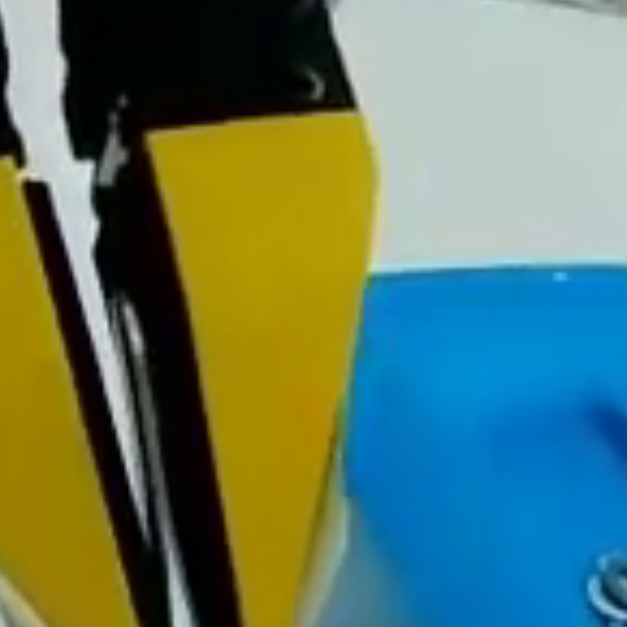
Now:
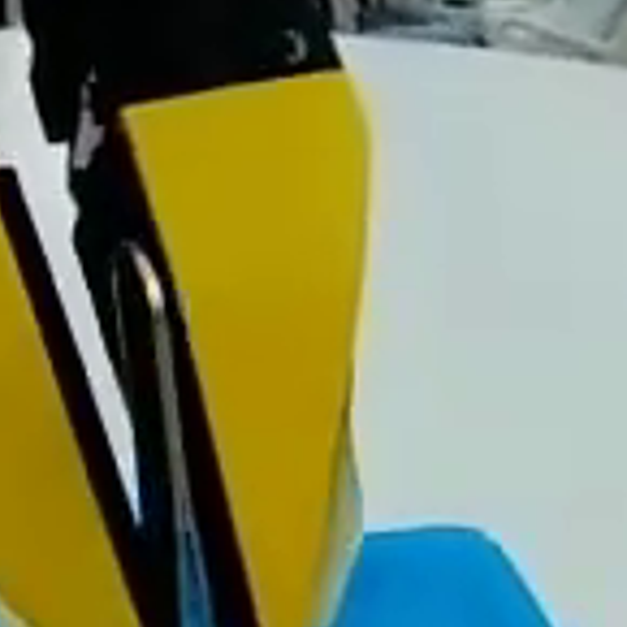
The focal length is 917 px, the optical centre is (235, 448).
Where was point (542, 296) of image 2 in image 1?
[626, 182]
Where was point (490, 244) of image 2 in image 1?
[576, 145]
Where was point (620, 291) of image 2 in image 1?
out of view
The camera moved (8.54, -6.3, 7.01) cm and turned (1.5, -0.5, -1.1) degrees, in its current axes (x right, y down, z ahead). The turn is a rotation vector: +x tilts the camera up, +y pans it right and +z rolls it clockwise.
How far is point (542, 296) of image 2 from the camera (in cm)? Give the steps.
In image 1: (626, 182)
Lens distortion: too large to triangulate
Depth by eye ≈ 39.7 cm
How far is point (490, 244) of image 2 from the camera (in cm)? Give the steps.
In image 1: (576, 145)
Lens distortion: too large to triangulate
Depth by eye ≈ 43.4 cm
